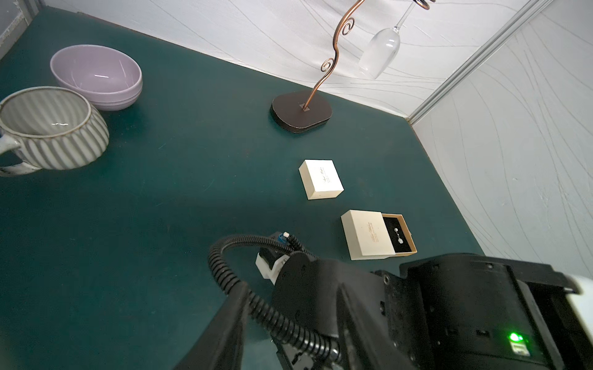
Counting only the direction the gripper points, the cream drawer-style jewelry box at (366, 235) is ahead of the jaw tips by 10.5 in.
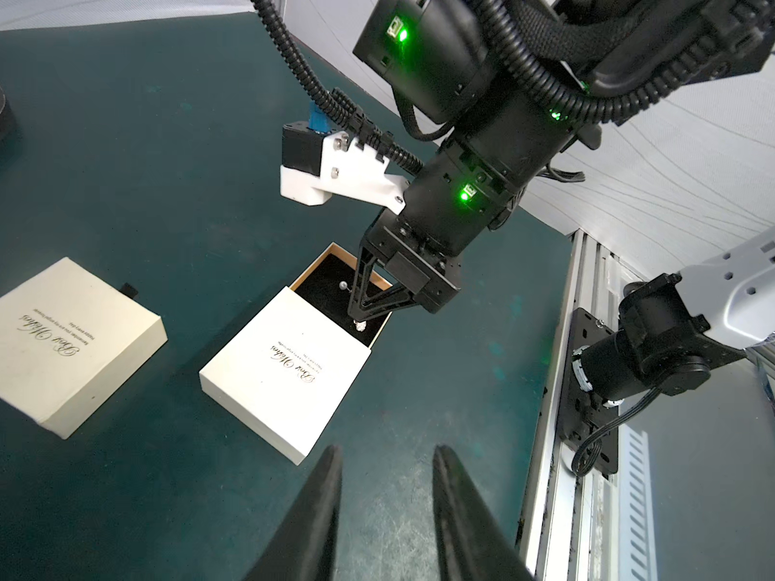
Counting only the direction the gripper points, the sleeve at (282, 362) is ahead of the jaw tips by 5.0 in.
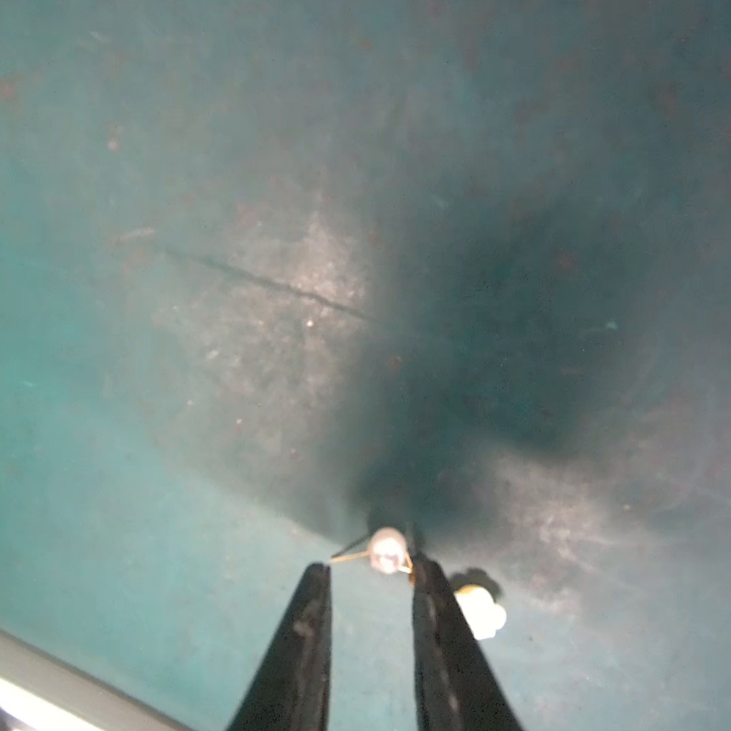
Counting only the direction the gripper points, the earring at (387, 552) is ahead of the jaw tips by 0.3 in.
